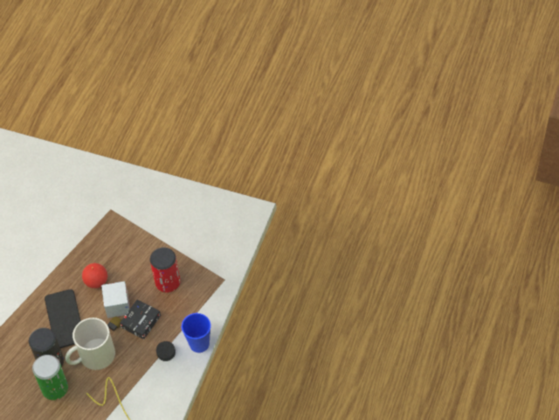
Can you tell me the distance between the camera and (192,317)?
10.460 ft

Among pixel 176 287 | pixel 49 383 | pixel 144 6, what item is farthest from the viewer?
pixel 144 6

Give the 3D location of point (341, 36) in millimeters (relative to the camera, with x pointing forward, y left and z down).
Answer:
(4669, -226, -626)

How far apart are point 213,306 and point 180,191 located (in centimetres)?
37.5

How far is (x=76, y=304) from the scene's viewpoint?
10.856ft

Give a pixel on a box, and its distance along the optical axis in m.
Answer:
[140, 319], 3.252 m

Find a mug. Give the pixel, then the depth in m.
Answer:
(93, 344), 3.246 m

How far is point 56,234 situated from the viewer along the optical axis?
3.44 metres

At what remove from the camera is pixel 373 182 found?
14.122ft

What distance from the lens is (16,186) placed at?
3.53 meters

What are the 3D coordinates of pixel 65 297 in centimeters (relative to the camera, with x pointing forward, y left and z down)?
(332.1, 54.9, 22.3)

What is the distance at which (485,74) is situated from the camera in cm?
454.4

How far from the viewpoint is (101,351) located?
314.6cm

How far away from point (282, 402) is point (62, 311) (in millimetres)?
862

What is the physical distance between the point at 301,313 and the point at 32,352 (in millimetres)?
1120

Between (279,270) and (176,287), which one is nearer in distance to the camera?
(176,287)

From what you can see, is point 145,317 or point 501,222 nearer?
point 145,317

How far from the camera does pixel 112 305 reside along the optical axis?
3.25 m

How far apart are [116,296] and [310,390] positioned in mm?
868
